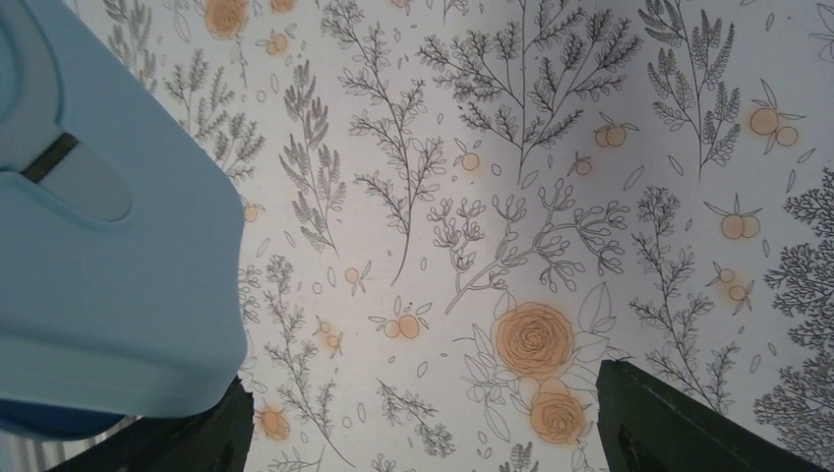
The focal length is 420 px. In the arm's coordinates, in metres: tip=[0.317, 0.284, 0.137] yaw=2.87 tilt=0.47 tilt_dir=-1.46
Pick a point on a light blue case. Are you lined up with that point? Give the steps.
Light blue case: at (90, 359)
Going straight down, the gripper lands at: (477, 303)
Offset right in the picture ≈ -0.041 m
Offset up in the picture ≈ 0.017 m (measured in the arm's xy plane; from this camera angle, the point appears below the landing spot)
Picture right, in the arm's axes = (cos(yaw), sin(yaw)) = (cos(2.87), sin(2.87)) = (-0.963, 0.268)
Picture up, in the arm's axes = (-sin(yaw), cos(yaw)) = (-0.268, -0.963)
Move = offset right * picture right + offset up * picture up = -0.041 * (-0.963, 0.268) + 0.017 * (-0.268, -0.963) = (0.035, -0.027) m
Target = tip + move = (0.317, 0.284) + (0.035, -0.027) = (0.352, 0.257) m
Distance to move = sqrt(0.035^2 + (-0.027)^2) = 0.044 m
Lined up (within 0.02 m)? 0.044 >= 0.02, so no
